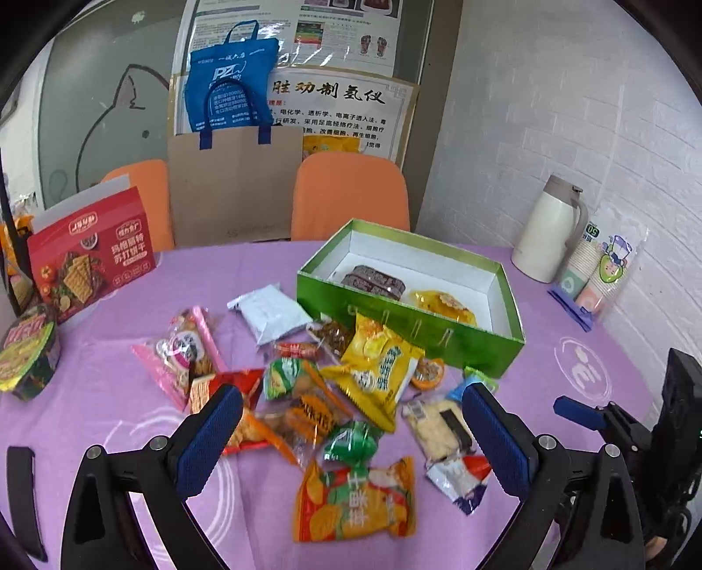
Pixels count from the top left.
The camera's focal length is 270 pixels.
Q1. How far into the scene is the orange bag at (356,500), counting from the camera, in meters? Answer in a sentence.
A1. Looking through the camera, the orange bag at (356,500) is about 0.164 m away.

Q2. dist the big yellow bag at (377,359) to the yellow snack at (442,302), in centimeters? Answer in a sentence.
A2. As the crow flies, the big yellow bag at (377,359) to the yellow snack at (442,302) is 13.4 cm.

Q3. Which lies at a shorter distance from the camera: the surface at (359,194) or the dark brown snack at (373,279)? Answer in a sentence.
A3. Checking the surface at (359,194) against the dark brown snack at (373,279), the one with less depth is the dark brown snack at (373,279).

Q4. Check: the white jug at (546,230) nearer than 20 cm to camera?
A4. no

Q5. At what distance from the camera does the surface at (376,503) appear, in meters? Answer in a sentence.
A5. Relative to the camera, the surface at (376,503) sits at a depth of 0.161 m.

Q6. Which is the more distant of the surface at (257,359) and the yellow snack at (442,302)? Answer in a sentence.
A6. Comparing the surface at (257,359) with the yellow snack at (442,302), the object at greater depth is the yellow snack at (442,302).

